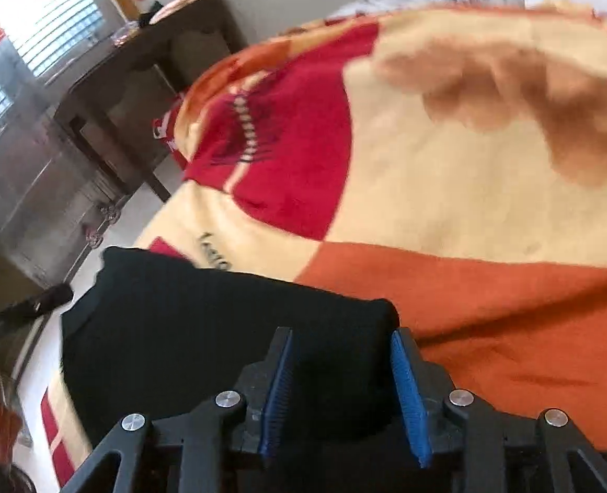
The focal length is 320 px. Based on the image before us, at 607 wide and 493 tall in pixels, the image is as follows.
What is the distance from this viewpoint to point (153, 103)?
1879 mm

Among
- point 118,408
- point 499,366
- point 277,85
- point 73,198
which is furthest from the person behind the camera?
point 73,198

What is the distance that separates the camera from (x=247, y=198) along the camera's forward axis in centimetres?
25.7

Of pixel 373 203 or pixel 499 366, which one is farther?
pixel 373 203

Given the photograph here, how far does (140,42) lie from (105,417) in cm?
147.1

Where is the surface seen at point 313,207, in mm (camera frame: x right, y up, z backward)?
(7, 26, -216)

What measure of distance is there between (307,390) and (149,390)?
107mm

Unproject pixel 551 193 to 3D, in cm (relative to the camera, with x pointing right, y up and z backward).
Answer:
(12.4, 2.8, -12.6)

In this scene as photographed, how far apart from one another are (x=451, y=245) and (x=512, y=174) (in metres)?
0.052

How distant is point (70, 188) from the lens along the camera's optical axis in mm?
1654

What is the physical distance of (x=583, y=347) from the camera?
94 mm

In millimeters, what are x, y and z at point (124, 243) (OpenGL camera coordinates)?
(-958, 19, -1529)

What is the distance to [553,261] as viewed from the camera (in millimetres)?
113

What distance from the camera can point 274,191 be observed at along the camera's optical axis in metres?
0.245

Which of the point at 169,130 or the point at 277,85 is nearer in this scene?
the point at 277,85

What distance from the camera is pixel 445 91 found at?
0.537 ft

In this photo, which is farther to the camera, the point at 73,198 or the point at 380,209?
the point at 73,198

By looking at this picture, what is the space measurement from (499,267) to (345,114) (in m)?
0.151

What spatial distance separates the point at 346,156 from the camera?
0.217 metres

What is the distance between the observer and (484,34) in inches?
8.08

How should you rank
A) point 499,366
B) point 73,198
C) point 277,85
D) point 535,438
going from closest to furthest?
1. point 535,438
2. point 499,366
3. point 277,85
4. point 73,198

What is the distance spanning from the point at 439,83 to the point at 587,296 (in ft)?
0.475

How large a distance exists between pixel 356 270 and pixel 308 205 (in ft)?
0.230
